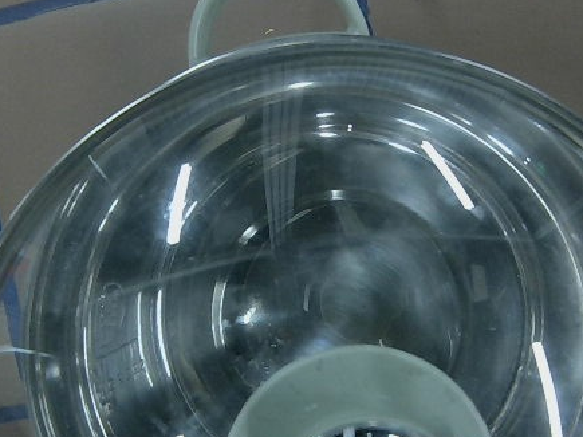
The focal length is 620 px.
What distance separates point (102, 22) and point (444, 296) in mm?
254

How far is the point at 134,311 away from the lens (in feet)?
0.839

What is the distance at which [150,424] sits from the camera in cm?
25.8

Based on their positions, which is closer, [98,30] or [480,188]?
[480,188]

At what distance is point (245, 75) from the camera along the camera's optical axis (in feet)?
0.720

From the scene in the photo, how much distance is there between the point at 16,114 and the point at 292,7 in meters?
0.177

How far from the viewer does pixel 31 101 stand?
1.256 feet

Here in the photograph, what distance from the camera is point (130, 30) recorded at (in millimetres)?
374

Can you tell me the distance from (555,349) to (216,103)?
0.165m

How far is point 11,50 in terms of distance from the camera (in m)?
0.384

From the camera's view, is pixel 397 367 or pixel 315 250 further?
pixel 315 250

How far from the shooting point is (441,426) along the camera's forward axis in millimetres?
161

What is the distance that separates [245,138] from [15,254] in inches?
3.58

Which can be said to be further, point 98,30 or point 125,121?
point 98,30

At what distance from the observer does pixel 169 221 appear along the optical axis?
9.74 inches

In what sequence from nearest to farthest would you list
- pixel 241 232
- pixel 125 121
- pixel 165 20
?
1. pixel 125 121
2. pixel 241 232
3. pixel 165 20

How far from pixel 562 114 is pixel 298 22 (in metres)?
0.195

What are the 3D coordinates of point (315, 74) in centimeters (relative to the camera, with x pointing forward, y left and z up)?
(22.1, -0.9, 5.1)

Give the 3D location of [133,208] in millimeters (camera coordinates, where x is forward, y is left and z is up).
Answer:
(236, 59, 4)

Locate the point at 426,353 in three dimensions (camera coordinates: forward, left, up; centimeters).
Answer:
(29.2, -6.5, -6.5)

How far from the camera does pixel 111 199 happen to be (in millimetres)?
229

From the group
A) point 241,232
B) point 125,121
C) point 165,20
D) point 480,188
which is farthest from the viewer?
point 165,20

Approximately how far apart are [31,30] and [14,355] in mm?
232
